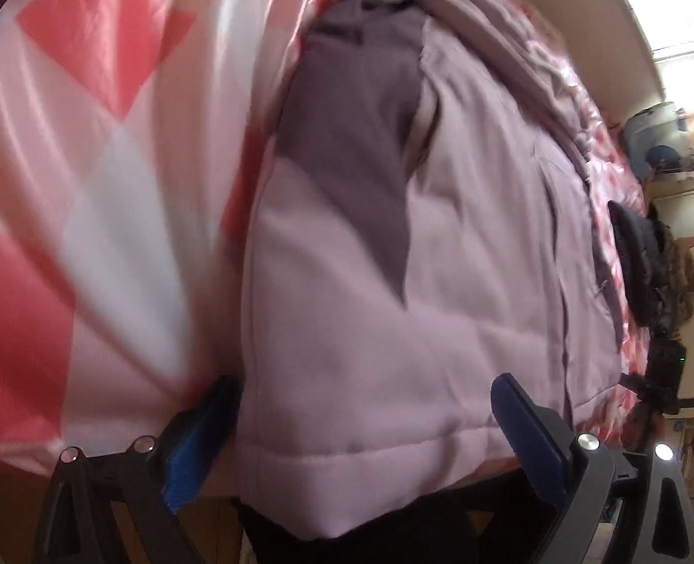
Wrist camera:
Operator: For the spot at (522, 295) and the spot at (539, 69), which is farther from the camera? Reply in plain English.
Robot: The more distant is the spot at (539, 69).
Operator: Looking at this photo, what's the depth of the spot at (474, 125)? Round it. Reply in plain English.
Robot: 19 cm or so.
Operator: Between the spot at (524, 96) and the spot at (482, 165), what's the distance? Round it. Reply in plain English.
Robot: Approximately 27 cm.
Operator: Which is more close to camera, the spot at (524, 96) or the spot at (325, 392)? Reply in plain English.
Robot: The spot at (325, 392), I think.
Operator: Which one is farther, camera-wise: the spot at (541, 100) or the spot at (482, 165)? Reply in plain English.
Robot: The spot at (541, 100) is further.
